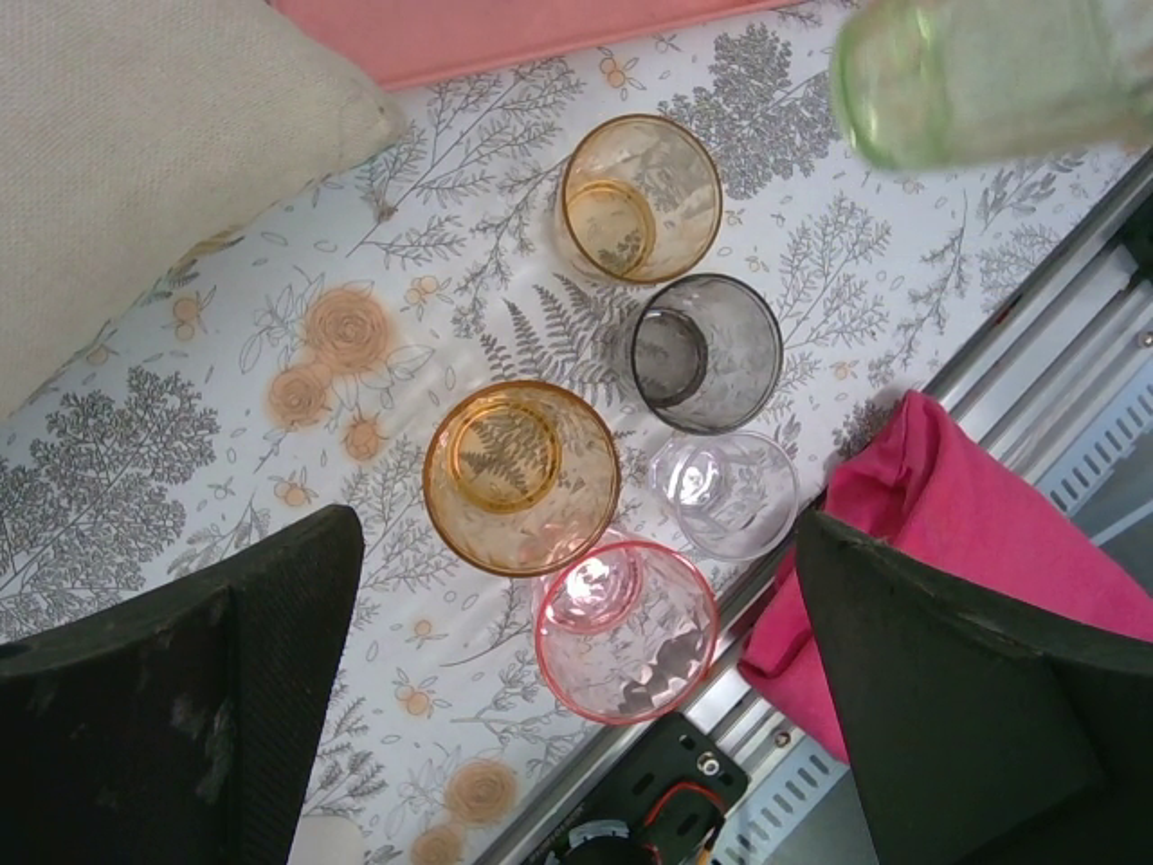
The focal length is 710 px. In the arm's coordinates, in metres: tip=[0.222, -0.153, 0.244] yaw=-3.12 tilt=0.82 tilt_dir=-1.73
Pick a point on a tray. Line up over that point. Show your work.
Tray: pixel (409, 44)
Where the gripper would land: (498, 442)
Error right in the picture ≈ -0.043 m
Error up in the picture ≈ 0.203 m
Picture right, in the arm's axes = (cos(yaw), sin(yaw)) = (cos(-3.12), sin(-3.12)) = (-1.000, -0.022)
Picture up, in the arm's axes = (-sin(yaw), cos(yaw)) = (0.022, -1.000)
Move = error right * picture right + error up * picture up = -0.043 * (-1.000, -0.022) + 0.203 * (0.022, -1.000) = (0.047, -0.202) m
New position = tip + move = (0.222, -0.153) + (0.047, -0.202) = (0.269, -0.355) m
Distance to move = sqrt(0.047^2 + (-0.202)^2) = 0.207 m
Lined up already (within 0.02 m)? 0.207 >= 0.02, so no
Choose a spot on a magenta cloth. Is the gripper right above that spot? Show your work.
Magenta cloth: pixel (923, 491)
Where the gripper would land: (498, 442)
Error right in the picture ≈ 0.227 m
Error up in the picture ≈ -0.029 m
Picture right, in the arm's axes = (cos(yaw), sin(yaw)) = (cos(-3.12), sin(-3.12)) = (-1.000, -0.022)
Picture up, in the arm's axes = (-sin(yaw), cos(yaw)) = (0.022, -1.000)
Move = error right * picture right + error up * picture up = 0.227 * (-1.000, -0.022) + (-0.029) * (0.022, -1.000) = (-0.228, 0.024) m
New position = tip + move = (0.222, -0.153) + (-0.228, 0.024) = (-0.006, -0.129) m
Distance to move = sqrt((-0.228)^2 + 0.024^2) = 0.229 m
Lined up (within 0.02 m)? 0.229 >= 0.02, so no
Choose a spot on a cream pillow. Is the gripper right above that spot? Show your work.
Cream pillow: pixel (163, 118)
Where the gripper would land: (498, 442)
Error right in the picture ≈ -0.122 m
Error up in the picture ≈ 0.123 m
Picture right, in the arm's axes = (cos(yaw), sin(yaw)) = (cos(-3.12), sin(-3.12)) = (-1.000, -0.022)
Picture up, in the arm's axes = (-sin(yaw), cos(yaw)) = (0.022, -1.000)
Move = error right * picture right + error up * picture up = -0.122 * (-1.000, -0.022) + 0.123 * (0.022, -1.000) = (0.125, -0.120) m
New position = tip + move = (0.222, -0.153) + (0.125, -0.120) = (0.347, -0.273) m
Distance to move = sqrt(0.125^2 + (-0.120)^2) = 0.173 m
Lined up (within 0.02 m)? 0.173 >= 0.02, so no
